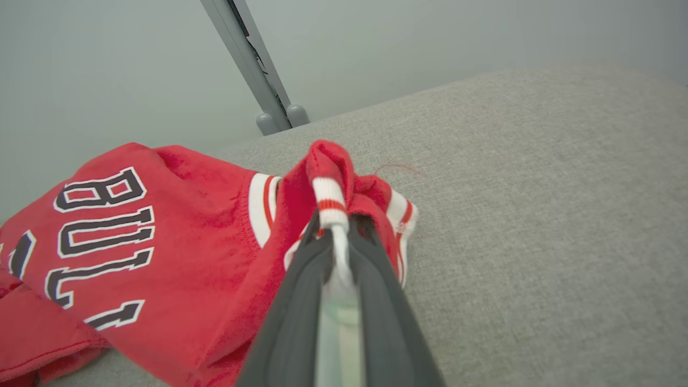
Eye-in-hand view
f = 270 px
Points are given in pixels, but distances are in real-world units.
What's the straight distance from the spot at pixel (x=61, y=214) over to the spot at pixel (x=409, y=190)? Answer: 231 mm.
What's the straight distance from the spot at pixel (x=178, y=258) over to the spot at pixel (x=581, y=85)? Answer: 333 mm.
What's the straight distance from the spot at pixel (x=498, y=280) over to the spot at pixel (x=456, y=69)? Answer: 493 mm.
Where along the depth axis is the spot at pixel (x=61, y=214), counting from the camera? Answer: 163 mm.
